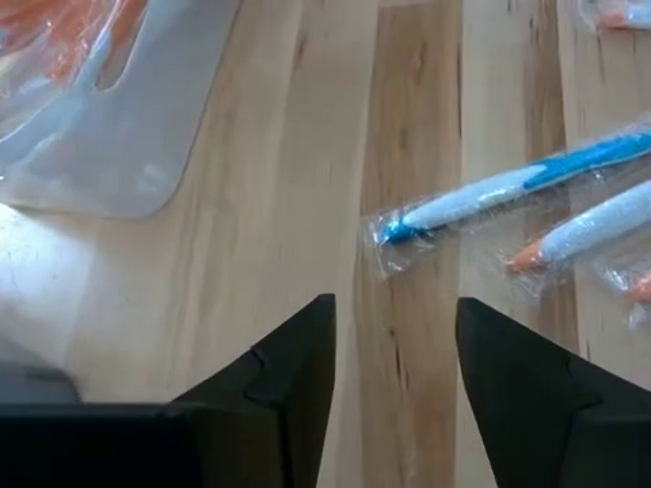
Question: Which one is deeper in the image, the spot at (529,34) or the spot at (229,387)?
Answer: spot at (529,34)

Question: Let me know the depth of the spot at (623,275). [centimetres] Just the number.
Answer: 16

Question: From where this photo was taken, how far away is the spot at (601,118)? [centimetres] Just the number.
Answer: 18

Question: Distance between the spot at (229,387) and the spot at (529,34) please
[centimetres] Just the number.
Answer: 21

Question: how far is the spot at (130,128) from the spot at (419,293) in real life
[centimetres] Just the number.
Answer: 17

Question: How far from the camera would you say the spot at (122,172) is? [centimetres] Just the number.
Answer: 23

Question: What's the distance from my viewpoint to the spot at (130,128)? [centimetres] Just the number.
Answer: 24

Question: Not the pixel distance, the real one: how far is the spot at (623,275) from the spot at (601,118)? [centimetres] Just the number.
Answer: 7

